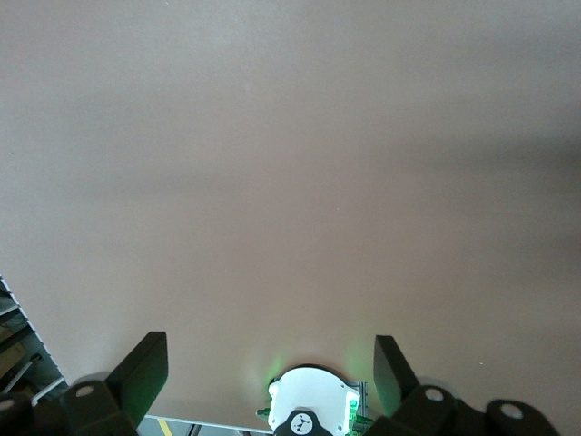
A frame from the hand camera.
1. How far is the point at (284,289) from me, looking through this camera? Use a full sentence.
The range from the camera to the point at (284,289) is 60.7 centimetres.
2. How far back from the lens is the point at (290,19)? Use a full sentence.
Looking through the camera, the point at (290,19) is about 41.6 centimetres away.
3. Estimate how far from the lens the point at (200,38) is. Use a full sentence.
The camera sees the point at (200,38) at a depth of 44.4 centimetres.
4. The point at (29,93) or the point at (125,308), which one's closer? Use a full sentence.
Of the point at (125,308) and the point at (29,93), nearest the camera position is the point at (29,93).
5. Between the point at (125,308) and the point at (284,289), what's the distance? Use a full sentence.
In the real scene, the point at (125,308) and the point at (284,289) are separated by 34.3 centimetres, point to point.
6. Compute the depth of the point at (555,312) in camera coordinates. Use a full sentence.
By my estimate, the point at (555,312) is 53.1 centimetres from the camera.
